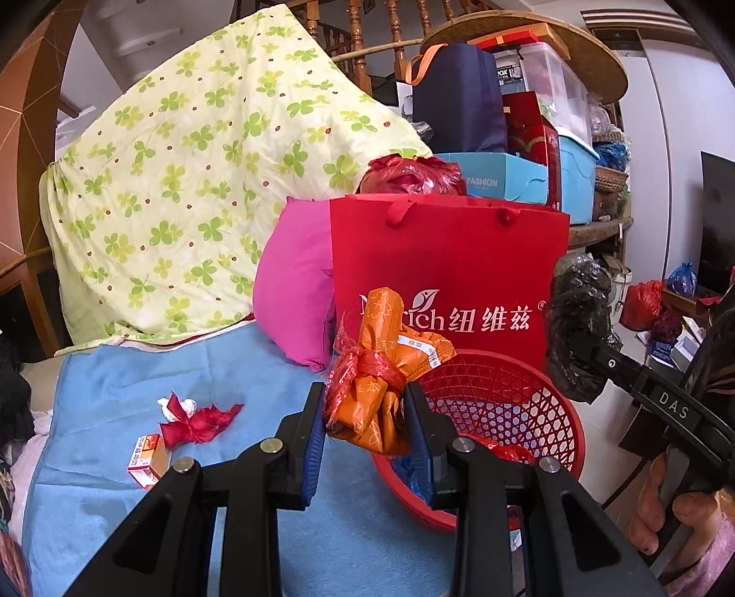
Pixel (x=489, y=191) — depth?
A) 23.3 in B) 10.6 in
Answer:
A) 23.3 in
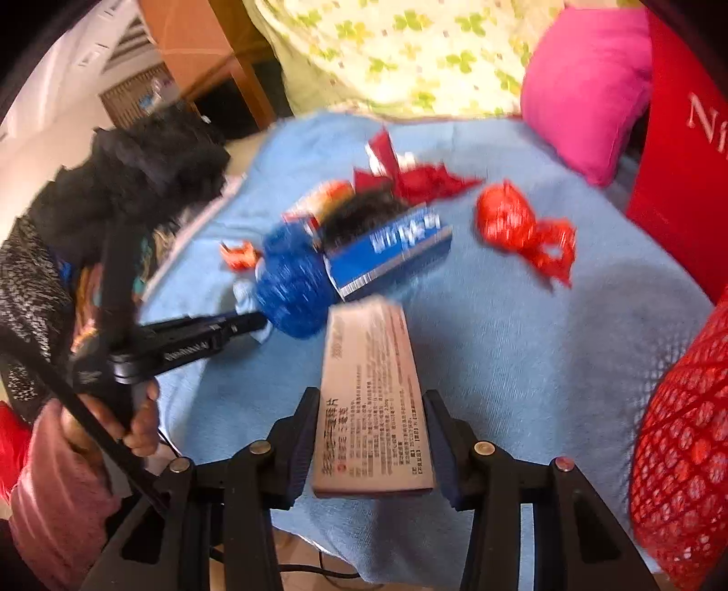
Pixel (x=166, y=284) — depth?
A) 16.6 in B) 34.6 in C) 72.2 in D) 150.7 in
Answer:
A) 16.6 in
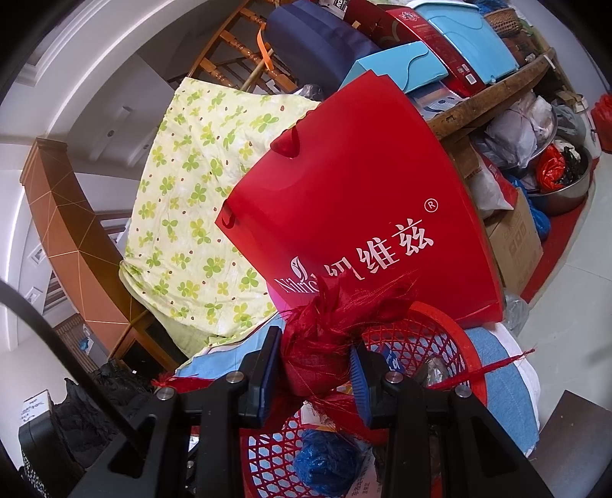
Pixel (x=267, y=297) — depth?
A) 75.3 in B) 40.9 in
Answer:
B) 40.9 in
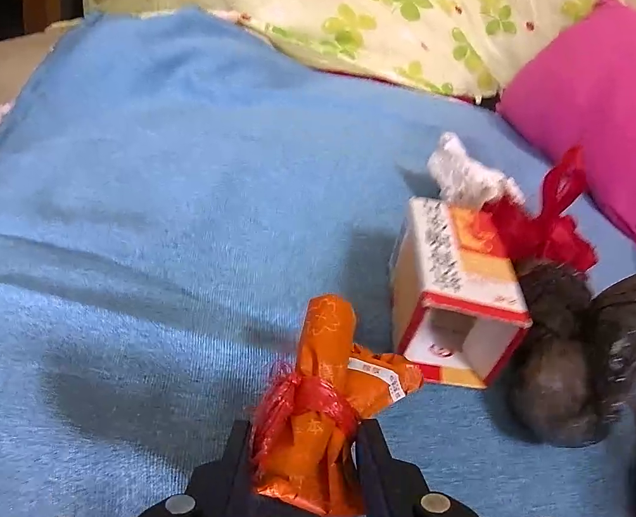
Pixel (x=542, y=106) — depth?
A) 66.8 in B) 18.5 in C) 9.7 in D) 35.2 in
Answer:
B) 18.5 in
